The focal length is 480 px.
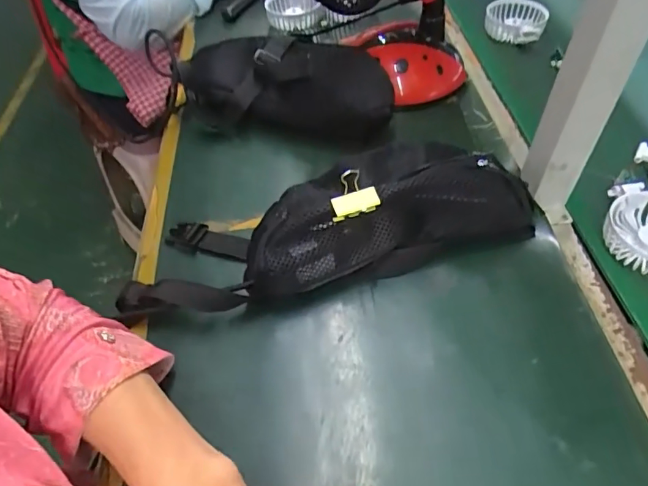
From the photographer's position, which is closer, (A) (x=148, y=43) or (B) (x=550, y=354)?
(B) (x=550, y=354)

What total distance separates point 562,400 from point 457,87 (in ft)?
1.37

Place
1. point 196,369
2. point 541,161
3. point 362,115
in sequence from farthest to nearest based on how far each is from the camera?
point 362,115
point 541,161
point 196,369

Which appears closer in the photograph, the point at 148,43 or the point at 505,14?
the point at 148,43

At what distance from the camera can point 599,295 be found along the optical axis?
16.83 inches

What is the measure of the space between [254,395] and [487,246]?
0.25 metres

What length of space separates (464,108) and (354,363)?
35.9 centimetres

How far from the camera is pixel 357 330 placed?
0.43 m

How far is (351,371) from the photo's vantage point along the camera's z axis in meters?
0.40

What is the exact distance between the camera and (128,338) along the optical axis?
382 millimetres

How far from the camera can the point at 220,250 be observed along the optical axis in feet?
1.58

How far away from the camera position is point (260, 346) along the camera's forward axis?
0.42m

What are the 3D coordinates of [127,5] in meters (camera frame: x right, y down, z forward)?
(-0.298, -0.360, 0.735)

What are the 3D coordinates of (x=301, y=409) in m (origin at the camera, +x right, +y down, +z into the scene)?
(-0.018, 0.132, 0.384)

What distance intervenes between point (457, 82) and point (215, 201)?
1.150 feet

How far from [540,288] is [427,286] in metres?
0.10

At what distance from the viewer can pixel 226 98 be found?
592mm

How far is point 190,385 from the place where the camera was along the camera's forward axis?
15.98 inches

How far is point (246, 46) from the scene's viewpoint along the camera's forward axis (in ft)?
2.11

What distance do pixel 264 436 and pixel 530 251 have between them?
29.3 cm

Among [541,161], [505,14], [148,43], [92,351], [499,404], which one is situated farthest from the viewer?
[505,14]

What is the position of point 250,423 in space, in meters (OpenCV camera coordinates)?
(-0.057, 0.142, 0.380)
